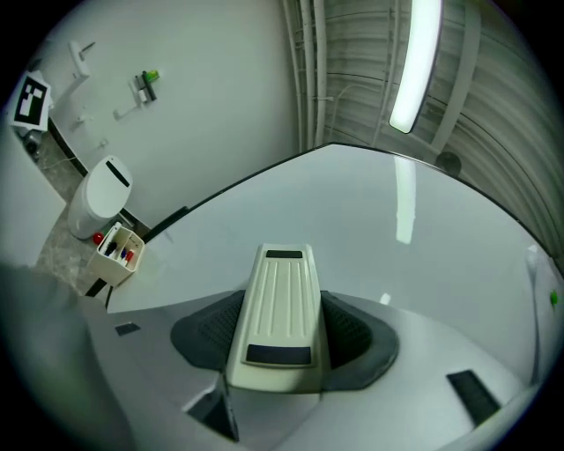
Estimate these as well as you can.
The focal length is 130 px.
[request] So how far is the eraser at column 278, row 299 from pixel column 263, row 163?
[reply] Best guess: 2.12 m.
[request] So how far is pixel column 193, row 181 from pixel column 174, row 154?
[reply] Best guess: 0.41 m.
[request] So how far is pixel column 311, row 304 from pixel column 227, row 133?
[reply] Best guess: 1.85 m.
